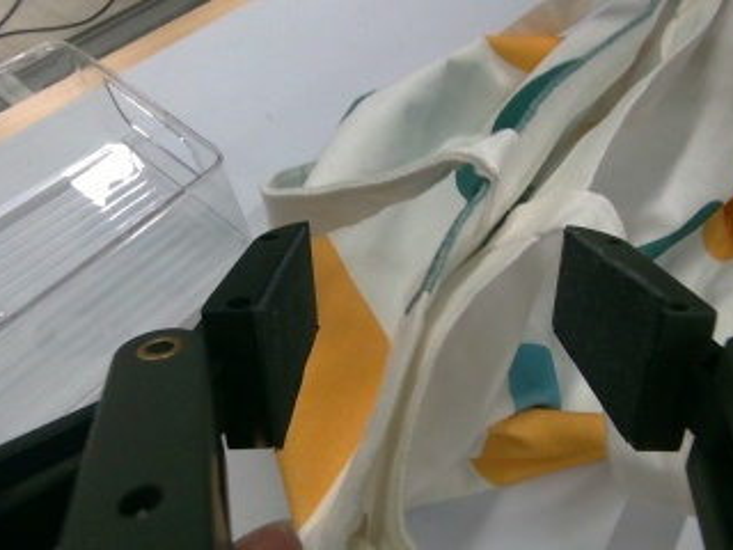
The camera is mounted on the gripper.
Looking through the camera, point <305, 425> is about 19.5 cm away.
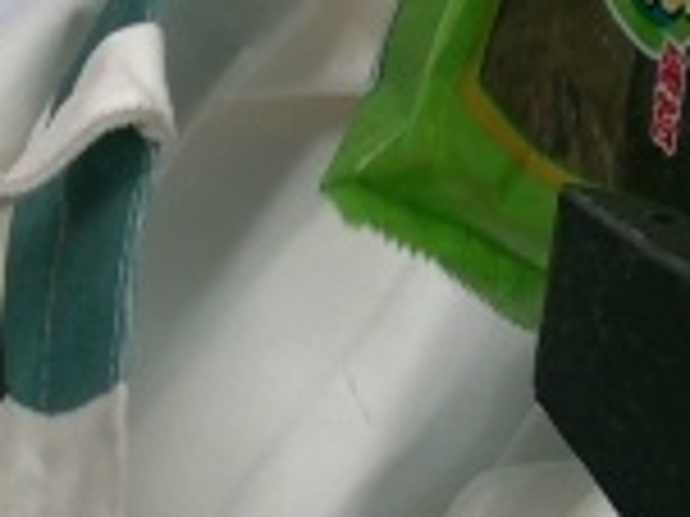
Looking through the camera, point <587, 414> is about 10.5 cm away.
